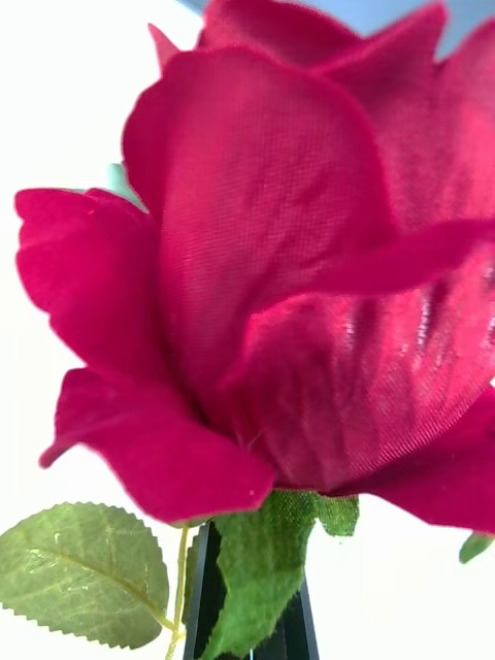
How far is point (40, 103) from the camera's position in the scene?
0.752ft

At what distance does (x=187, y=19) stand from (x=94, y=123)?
0.10 metres

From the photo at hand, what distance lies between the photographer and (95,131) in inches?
9.57

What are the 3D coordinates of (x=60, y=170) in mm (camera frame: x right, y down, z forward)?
(-107, -95, 237)

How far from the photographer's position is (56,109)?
0.763ft

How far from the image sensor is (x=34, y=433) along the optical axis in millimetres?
247

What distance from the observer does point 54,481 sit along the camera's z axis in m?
0.26

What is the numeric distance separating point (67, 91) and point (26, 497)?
0.25 metres

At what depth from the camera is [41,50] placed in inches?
8.91

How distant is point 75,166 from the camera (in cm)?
24.0

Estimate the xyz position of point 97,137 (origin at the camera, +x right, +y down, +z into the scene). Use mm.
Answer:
(-88, -118, 244)

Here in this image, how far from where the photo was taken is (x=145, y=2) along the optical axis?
24.7cm
